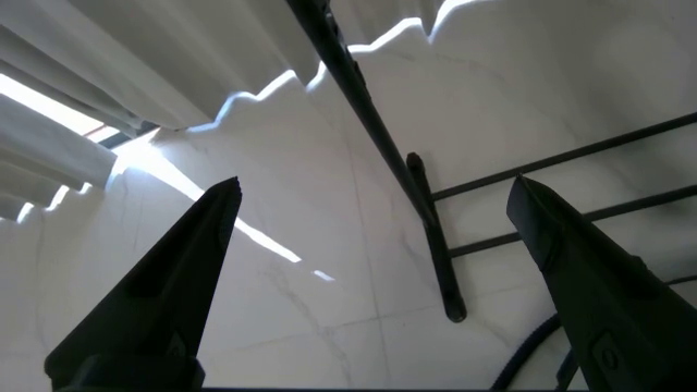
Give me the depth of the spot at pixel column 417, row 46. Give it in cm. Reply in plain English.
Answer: From where the picture was taken, the spot at pixel column 417, row 46 is about 107.7 centimetres away.
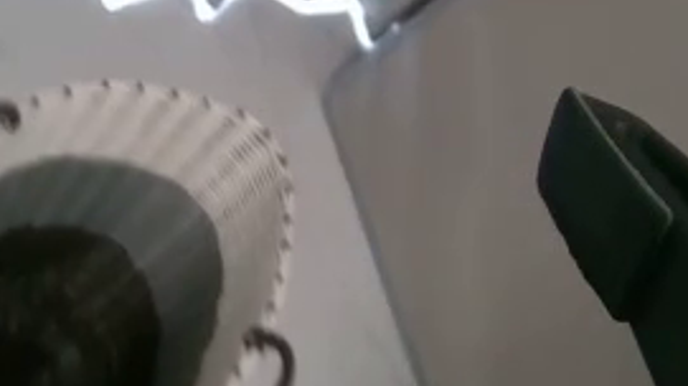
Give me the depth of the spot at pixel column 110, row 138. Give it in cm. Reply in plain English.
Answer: From where the picture was taken, the spot at pixel column 110, row 138 is about 88.4 centimetres away.
